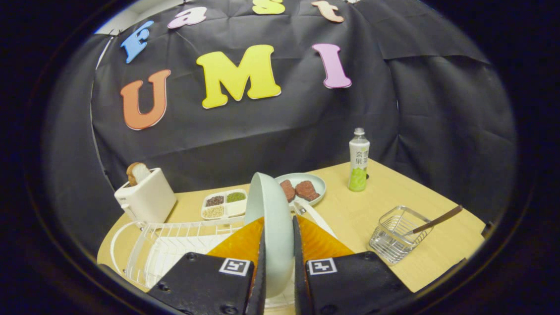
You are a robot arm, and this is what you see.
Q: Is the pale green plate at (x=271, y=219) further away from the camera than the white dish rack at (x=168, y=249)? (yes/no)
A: no
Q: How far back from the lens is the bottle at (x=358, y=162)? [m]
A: Close to 0.413 metres.
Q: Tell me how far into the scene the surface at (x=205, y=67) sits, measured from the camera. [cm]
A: Maybe 50.0 centimetres.
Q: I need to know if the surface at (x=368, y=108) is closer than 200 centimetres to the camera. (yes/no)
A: yes
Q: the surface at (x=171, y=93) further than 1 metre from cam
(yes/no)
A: no
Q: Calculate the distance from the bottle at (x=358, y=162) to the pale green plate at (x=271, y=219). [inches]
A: About 14.9 inches apart.
